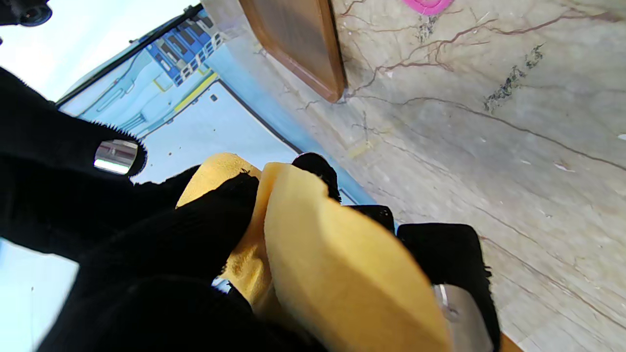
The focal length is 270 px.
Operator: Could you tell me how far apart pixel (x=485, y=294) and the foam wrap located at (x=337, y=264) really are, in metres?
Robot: Going straight from pixel (x=485, y=294) to the foam wrap located at (x=337, y=264) covers 0.037 metres.
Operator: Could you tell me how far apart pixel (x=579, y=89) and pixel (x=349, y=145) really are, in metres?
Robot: Going straight from pixel (x=579, y=89) to pixel (x=349, y=145) covers 0.304 metres.
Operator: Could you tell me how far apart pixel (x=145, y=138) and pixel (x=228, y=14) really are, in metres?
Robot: Going straight from pixel (x=145, y=138) to pixel (x=228, y=14) covers 0.427 metres.
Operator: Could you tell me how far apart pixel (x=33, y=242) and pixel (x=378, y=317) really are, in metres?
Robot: Going straight from pixel (x=33, y=242) to pixel (x=378, y=317) covers 0.176 metres.
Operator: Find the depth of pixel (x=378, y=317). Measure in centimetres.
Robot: The camera sees pixel (x=378, y=317) at a depth of 6.1 centimetres.
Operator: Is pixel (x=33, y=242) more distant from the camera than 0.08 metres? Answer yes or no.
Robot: yes
